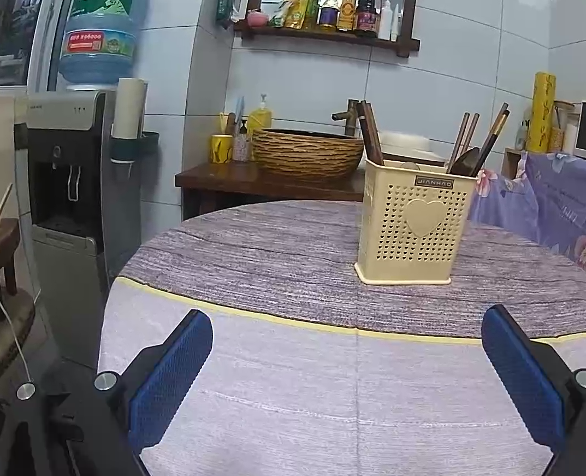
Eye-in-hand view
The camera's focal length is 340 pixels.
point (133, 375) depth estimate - 7.6 cm.
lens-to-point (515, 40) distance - 110.4 cm.
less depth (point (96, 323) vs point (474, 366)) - Point (474, 366).
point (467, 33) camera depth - 113.6 cm.
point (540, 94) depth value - 100.3 cm.
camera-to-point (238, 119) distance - 133.6 cm.
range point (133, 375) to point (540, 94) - 152.6 cm.
